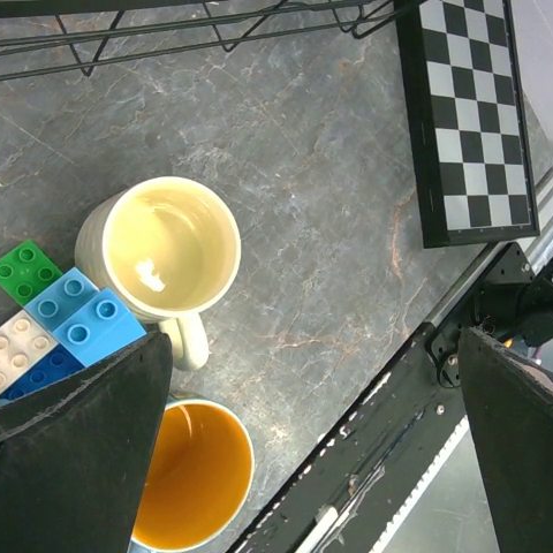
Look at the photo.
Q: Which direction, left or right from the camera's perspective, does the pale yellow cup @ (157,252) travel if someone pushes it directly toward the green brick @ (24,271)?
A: left
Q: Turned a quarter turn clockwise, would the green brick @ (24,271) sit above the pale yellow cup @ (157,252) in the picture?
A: yes
